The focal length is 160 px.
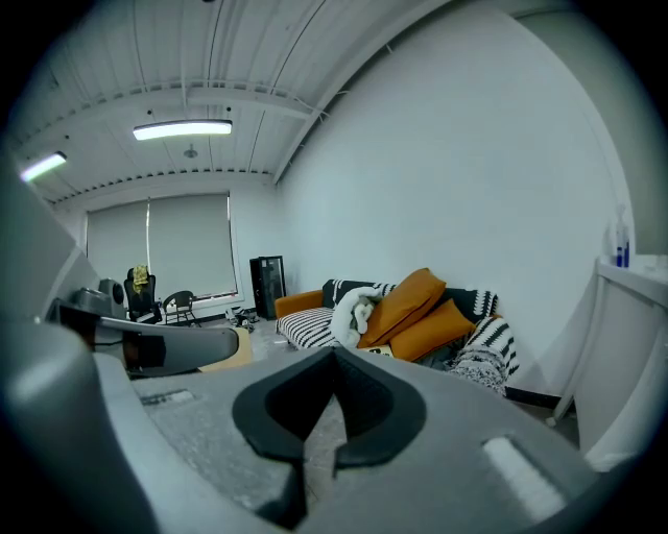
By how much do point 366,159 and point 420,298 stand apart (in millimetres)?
1196

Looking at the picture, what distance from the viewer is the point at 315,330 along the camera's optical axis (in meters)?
1.08

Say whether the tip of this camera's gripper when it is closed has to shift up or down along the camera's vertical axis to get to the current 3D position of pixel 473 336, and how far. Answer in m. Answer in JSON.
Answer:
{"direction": "down", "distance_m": 0.203}

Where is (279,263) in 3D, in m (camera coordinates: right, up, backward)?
(-0.930, 0.091, -2.483)

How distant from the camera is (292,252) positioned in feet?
9.23

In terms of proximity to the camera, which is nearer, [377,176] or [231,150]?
[377,176]

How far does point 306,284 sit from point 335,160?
1792mm

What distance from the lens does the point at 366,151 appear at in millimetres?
1149

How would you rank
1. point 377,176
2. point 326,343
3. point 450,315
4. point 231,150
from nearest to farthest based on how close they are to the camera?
point 450,315 → point 326,343 → point 377,176 → point 231,150

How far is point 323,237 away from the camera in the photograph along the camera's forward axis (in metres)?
1.89

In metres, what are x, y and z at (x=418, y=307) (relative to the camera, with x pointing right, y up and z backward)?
(0.345, -0.162, -0.616)

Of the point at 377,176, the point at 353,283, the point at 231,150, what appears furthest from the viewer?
the point at 231,150

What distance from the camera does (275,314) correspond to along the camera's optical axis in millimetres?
2455

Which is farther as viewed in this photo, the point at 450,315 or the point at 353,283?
the point at 353,283

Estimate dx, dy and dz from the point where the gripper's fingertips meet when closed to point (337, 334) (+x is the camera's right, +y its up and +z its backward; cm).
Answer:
(1.4, -29.1, -68.9)

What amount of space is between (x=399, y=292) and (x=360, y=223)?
76.0 cm

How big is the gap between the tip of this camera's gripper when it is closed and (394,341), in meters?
0.69

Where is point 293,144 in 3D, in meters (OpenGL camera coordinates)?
(-0.633, 1.857, -1.952)

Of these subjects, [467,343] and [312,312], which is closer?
[467,343]

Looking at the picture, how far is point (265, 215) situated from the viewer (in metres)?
3.04

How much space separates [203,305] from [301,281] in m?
1.95

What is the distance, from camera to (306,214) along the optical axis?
7.172ft

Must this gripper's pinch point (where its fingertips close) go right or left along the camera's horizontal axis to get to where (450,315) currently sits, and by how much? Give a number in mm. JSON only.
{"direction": "right", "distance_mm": 475}

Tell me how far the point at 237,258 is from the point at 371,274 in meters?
2.64

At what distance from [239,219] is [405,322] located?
10.837 feet

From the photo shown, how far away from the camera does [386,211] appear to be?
1102 mm

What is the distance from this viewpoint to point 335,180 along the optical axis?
1.55 metres
